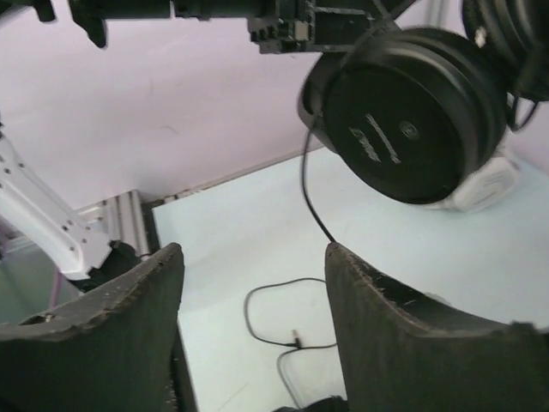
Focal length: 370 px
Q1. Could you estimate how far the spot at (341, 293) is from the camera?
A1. About 120 millimeters

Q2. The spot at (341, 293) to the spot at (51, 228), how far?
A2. About 422 millimeters

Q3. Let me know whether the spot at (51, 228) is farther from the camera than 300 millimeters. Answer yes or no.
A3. Yes

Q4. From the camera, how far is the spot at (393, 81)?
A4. About 129 millimeters

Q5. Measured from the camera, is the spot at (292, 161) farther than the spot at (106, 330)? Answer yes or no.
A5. Yes

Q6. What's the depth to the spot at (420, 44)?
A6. About 129 millimeters

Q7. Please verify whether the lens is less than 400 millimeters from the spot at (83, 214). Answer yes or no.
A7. No

